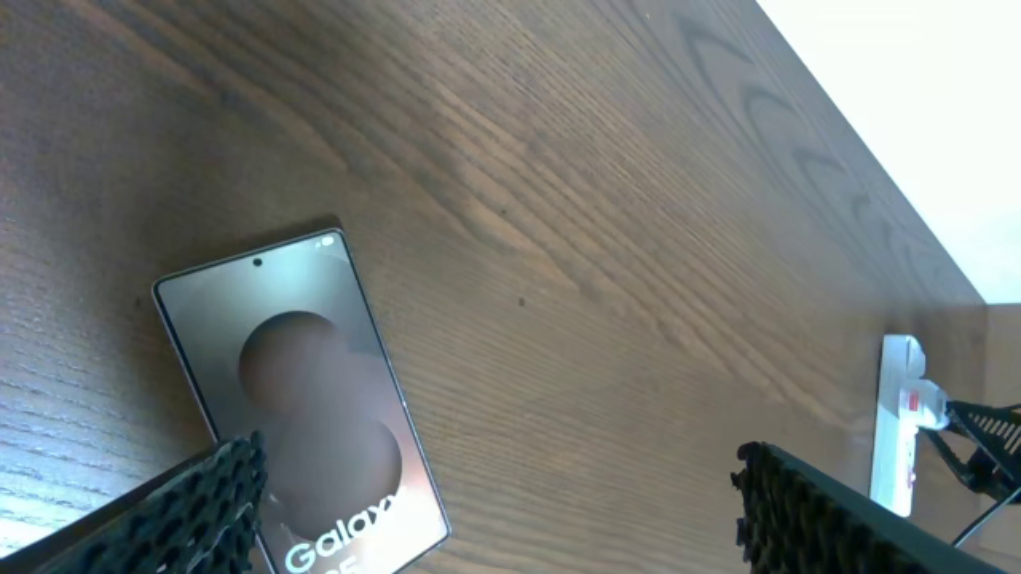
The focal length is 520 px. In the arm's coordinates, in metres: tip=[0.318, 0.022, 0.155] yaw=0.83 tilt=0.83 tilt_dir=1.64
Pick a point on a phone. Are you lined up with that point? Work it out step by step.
Phone: pixel (267, 316)
Where the gripper would land if lowered straight down: (290, 397)
Error right in the picture ≈ -0.011 m
Error up in the picture ≈ 0.034 m
Picture right, in the arm's axes = (cos(yaw), sin(yaw)) = (cos(0.83), sin(0.83)) = (0.675, 0.738)
Picture up, in the arm's axes = (-sin(yaw), cos(yaw)) = (-0.738, 0.675)
Move = error right · picture right + error up · picture up = -0.011 · (0.675, 0.738) + 0.034 · (-0.738, 0.675) = (-0.033, 0.015) m
Target = tip + move = (0.318, 0.022) + (-0.033, 0.015) = (0.285, 0.037) m
Distance to move = √((-0.033)² + 0.015²) = 0.036 m
Lined up (within 0.02 m)? 0.036 ≥ 0.02, so no
